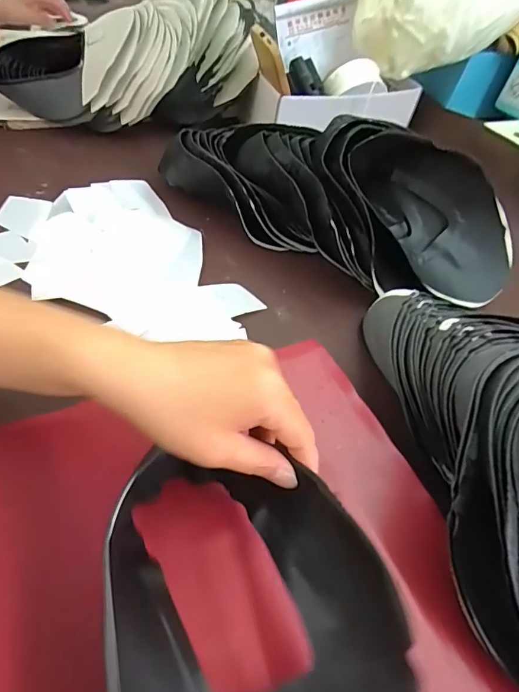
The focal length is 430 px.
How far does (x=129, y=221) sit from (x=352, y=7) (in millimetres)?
534

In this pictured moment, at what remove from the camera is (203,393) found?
0.21 metres

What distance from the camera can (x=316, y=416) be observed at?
35.5 centimetres

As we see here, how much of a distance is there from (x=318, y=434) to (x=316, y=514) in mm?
101

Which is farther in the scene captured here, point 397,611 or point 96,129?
point 96,129

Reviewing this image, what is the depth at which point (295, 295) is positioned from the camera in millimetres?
488

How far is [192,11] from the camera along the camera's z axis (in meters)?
0.59

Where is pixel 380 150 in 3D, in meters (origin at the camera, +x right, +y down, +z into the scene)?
(0.133, -0.220, 0.494)

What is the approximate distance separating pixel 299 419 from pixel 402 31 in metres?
0.64

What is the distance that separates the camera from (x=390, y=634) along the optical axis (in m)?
0.22

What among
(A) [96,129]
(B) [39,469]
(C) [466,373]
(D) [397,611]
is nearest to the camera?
(D) [397,611]

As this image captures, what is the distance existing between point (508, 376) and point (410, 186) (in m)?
0.28

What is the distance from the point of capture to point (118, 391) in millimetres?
205

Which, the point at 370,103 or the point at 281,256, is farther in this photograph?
the point at 370,103

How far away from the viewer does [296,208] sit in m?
0.50

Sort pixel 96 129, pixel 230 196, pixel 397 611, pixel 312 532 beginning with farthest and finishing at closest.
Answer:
1. pixel 96 129
2. pixel 230 196
3. pixel 312 532
4. pixel 397 611

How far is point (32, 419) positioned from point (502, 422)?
1.074 feet

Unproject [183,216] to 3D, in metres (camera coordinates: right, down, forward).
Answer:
(-0.104, -0.171, 0.560)

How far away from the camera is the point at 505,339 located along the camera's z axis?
1.168 feet

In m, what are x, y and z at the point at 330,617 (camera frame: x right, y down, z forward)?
(0.035, 0.142, 0.230)

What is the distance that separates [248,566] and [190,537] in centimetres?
4.0

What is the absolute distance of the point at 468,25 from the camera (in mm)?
604
